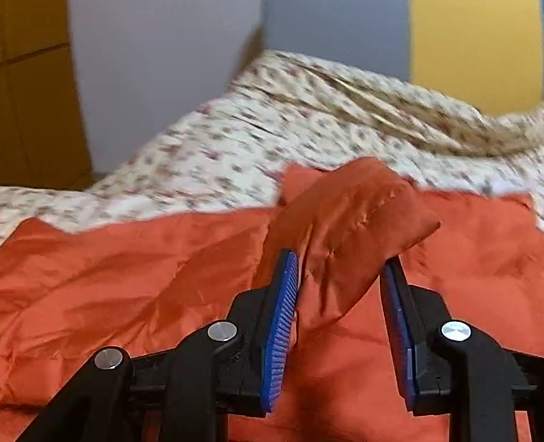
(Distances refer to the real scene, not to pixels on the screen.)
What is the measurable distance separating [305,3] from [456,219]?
2.665 feet

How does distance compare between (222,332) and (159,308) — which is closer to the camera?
(222,332)

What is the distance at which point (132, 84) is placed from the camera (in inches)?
57.17

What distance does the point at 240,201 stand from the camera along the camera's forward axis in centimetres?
53.8

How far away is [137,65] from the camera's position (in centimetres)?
139.9

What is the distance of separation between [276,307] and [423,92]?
0.859m

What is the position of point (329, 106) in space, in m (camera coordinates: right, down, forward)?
(0.139, -0.280, 0.899)

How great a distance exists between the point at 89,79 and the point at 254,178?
1.338m

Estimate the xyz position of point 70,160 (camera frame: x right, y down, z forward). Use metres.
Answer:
(-0.934, -0.239, 1.555)

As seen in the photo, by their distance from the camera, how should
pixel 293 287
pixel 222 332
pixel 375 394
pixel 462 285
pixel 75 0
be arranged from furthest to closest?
1. pixel 75 0
2. pixel 462 285
3. pixel 375 394
4. pixel 293 287
5. pixel 222 332

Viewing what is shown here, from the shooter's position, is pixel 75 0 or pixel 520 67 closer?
pixel 520 67

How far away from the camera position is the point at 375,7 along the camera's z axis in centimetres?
82.3

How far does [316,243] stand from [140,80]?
1.534 meters

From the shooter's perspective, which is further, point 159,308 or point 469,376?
point 159,308

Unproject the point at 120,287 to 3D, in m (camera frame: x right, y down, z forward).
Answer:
(-0.115, 0.052, 0.269)

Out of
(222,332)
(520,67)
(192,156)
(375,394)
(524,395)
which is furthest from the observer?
(520,67)

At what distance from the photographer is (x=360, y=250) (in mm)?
122

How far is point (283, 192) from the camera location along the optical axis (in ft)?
1.092

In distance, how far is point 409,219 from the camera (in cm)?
12.0

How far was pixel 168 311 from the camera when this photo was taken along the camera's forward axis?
0.805 ft

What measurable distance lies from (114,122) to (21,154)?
478 millimetres

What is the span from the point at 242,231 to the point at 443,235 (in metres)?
0.163

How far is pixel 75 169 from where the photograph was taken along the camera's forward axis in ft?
5.235
